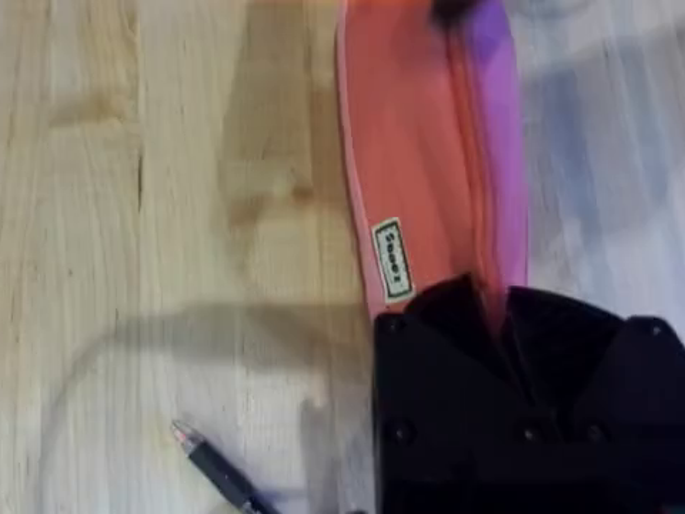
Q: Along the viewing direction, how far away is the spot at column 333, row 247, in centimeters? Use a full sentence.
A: The spot at column 333, row 247 sits 27.7 cm from the camera.
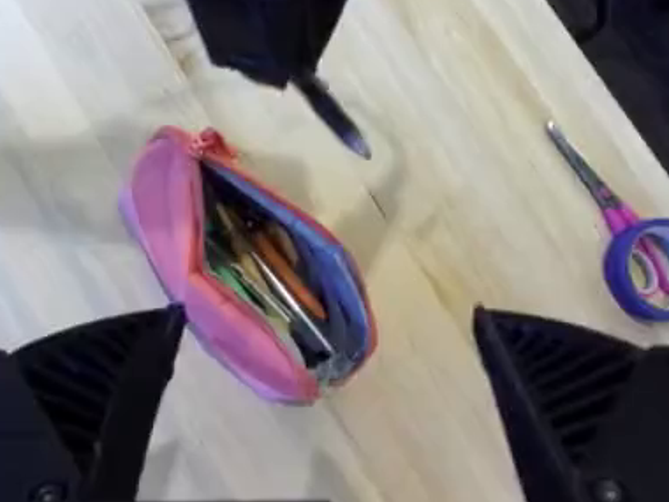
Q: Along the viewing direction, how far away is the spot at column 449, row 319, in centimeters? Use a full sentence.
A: The spot at column 449, row 319 sits 55.5 cm from the camera.
